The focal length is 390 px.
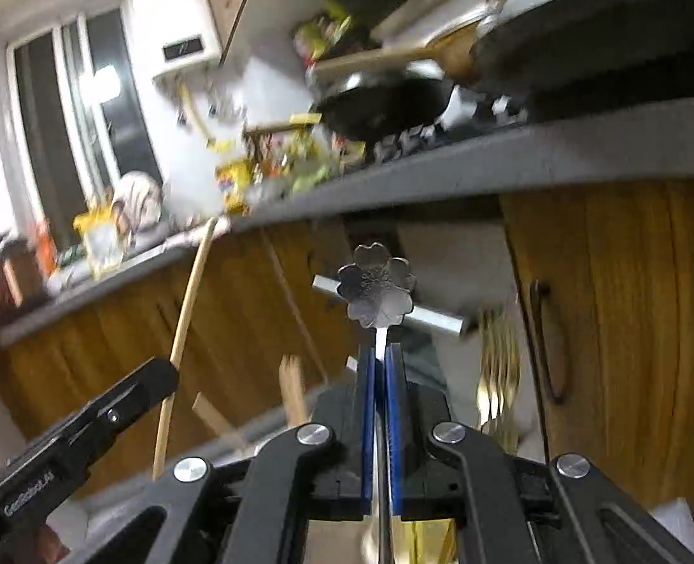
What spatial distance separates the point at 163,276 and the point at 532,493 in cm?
128.7

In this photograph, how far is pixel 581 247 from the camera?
0.900ft

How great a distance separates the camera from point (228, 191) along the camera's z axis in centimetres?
157.6

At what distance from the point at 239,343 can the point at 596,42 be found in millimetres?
1309

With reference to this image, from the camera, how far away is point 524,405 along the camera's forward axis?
437 mm

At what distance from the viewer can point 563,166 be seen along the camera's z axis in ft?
0.756

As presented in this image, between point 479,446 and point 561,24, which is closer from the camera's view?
point 479,446

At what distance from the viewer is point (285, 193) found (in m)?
1.419

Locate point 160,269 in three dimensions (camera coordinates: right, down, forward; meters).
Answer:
(-0.609, -0.034, 1.174)

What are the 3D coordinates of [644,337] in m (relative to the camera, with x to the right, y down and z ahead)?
(0.235, 0.048, 0.244)

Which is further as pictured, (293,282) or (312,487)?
(293,282)

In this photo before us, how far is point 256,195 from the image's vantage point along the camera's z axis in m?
1.417

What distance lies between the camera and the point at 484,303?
16.63 inches

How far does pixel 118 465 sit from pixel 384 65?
1507 millimetres

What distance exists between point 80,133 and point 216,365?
1.378m

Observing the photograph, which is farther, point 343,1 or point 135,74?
point 135,74

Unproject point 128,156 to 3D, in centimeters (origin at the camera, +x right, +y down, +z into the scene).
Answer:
(-109.8, -60.4, 165.9)

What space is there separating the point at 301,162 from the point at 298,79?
452 millimetres

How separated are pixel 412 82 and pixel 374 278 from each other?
0.814m

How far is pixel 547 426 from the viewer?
405mm

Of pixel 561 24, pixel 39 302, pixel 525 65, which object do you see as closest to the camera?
pixel 561 24

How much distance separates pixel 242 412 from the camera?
1.338m

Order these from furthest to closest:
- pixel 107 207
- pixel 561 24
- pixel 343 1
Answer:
1. pixel 107 207
2. pixel 343 1
3. pixel 561 24
